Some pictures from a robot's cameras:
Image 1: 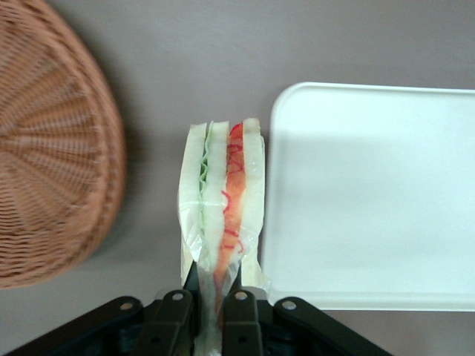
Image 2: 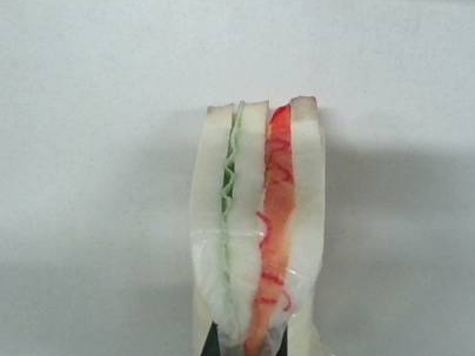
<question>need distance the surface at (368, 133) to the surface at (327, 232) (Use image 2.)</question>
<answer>roughly 54 mm</answer>
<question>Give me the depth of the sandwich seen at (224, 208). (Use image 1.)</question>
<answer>About 135 mm.</answer>
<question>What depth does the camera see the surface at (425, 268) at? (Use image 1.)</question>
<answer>352 mm, roughly.</answer>
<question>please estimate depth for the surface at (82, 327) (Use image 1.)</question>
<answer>97 mm from the camera.</answer>
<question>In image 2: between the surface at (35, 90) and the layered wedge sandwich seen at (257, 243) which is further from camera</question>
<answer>The surface at (35, 90) is the more distant one.</answer>
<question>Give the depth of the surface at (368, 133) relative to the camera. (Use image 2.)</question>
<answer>Looks like 218 mm.</answer>
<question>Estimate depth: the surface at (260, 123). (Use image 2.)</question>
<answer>Its depth is about 159 mm.</answer>
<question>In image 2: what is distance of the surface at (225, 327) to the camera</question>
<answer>The camera is 133 mm from the surface at (225, 327).</answer>
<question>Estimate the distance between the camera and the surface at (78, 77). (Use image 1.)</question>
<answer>221 mm from the camera.</answer>
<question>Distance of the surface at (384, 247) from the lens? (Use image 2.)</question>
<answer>230 mm, roughly.</answer>
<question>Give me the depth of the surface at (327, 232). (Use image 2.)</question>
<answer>Roughly 230 mm from the viewpoint.</answer>
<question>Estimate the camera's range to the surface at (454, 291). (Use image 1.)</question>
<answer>Close to 364 mm.</answer>
